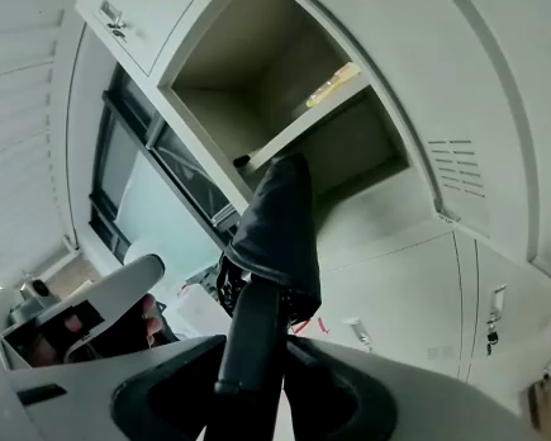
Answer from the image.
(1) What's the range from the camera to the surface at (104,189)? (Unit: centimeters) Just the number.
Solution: 200.4
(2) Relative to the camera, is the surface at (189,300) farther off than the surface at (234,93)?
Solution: yes
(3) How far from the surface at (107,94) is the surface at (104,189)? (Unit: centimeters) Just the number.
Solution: 141.1
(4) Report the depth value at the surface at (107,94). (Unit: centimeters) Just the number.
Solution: 112.4
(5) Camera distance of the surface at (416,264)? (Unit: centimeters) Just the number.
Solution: 26.8
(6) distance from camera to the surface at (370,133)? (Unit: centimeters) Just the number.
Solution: 54.9
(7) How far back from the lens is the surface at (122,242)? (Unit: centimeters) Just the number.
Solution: 229.3
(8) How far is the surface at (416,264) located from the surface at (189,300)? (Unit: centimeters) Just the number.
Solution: 129.8
